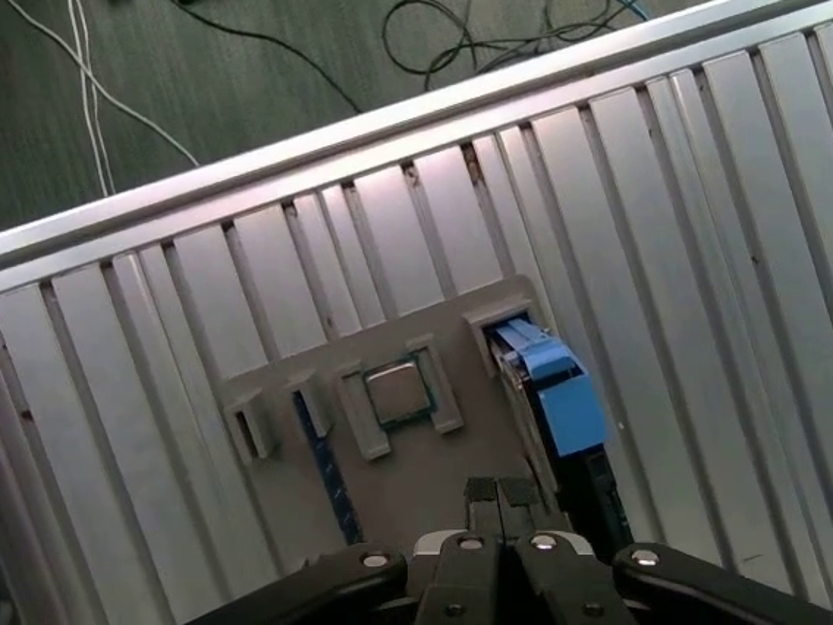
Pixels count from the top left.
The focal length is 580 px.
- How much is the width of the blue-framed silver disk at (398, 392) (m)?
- roughly 0.035 m
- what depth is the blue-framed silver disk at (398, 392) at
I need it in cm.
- roughly 35.3 cm
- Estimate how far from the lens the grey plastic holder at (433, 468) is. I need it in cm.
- roughly 36.8 cm
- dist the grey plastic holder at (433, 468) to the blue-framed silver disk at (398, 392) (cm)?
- roughly 5.7 cm
